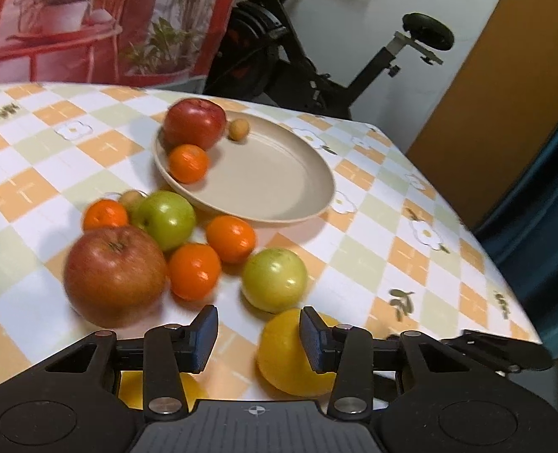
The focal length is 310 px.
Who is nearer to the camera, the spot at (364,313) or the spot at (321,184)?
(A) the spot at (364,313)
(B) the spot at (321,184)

A

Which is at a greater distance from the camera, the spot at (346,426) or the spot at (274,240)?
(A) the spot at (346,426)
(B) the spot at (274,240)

B

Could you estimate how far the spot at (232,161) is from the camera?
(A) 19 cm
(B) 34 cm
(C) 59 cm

B

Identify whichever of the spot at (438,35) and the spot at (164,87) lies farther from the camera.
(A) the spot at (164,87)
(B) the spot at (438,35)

A

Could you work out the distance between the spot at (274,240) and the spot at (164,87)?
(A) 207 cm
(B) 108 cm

B

